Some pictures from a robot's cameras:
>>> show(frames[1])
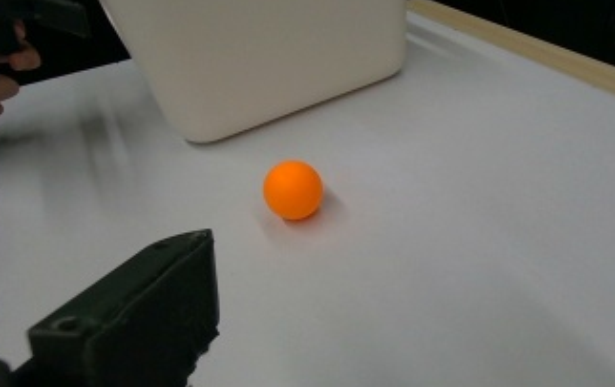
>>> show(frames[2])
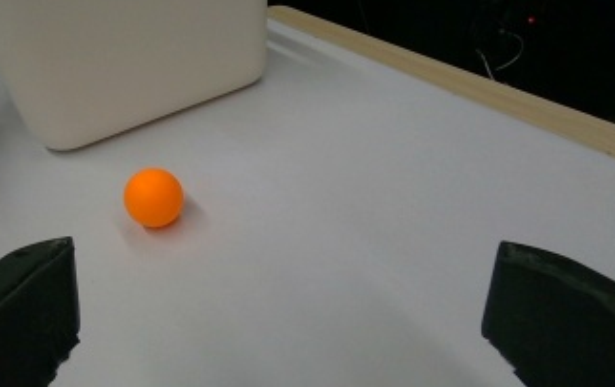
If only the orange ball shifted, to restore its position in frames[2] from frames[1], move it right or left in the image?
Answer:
Left
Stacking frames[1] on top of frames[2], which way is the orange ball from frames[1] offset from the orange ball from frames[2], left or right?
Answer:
Right
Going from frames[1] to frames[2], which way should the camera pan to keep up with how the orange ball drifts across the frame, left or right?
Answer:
Left
